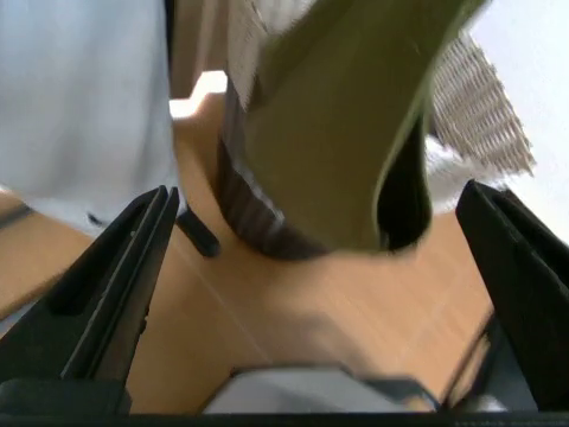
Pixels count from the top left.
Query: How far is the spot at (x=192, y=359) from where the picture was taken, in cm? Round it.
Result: 71
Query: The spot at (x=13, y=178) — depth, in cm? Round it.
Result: 39
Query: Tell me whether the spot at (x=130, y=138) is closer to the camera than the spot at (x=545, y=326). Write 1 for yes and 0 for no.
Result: 0
